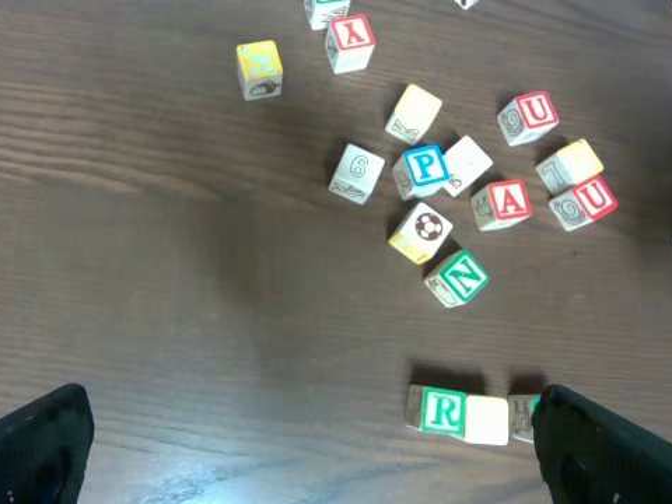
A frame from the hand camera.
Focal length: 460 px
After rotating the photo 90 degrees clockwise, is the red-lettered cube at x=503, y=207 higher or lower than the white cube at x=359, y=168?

Lower

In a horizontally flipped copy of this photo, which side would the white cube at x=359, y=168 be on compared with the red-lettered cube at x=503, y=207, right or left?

Right

